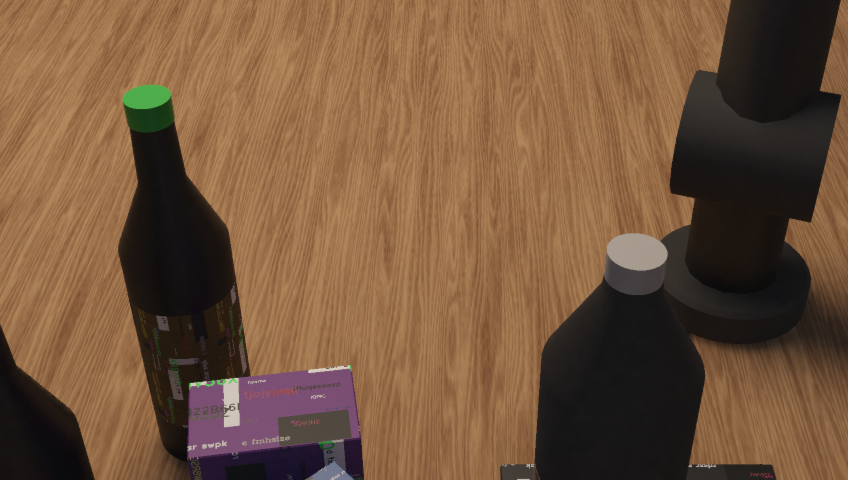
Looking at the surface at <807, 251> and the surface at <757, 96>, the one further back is the surface at <807, 251>.
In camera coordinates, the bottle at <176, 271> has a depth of 75.4 centimetres.
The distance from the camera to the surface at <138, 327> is 80.1 centimetres.
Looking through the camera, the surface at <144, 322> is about 78.9 centimetres away.
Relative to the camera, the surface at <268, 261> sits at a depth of 106.3 centimetres.
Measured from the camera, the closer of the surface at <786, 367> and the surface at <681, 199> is the surface at <786, 367>.
